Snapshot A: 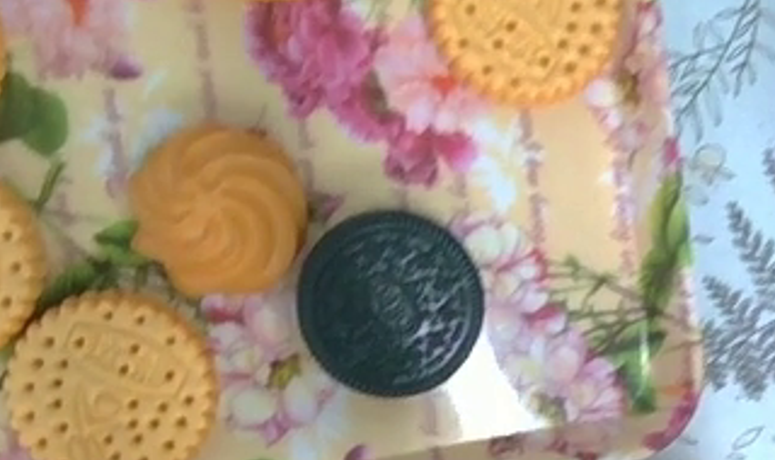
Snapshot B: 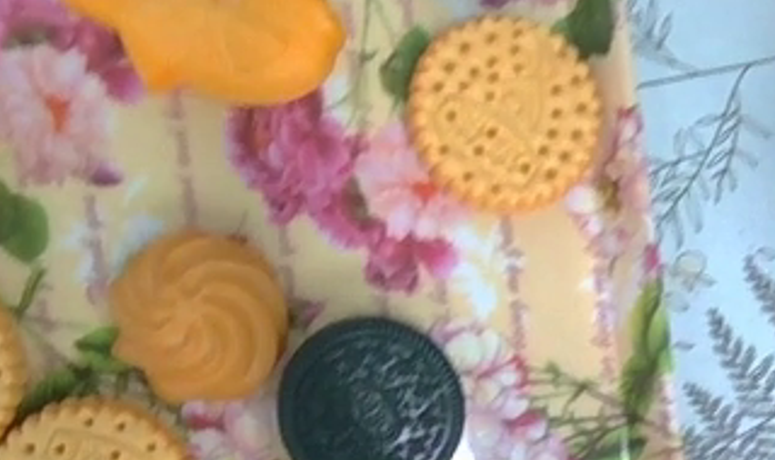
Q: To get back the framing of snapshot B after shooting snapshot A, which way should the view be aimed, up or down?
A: up
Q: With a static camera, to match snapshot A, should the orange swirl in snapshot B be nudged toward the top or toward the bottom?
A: toward the top
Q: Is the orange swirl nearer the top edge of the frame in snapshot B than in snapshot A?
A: no
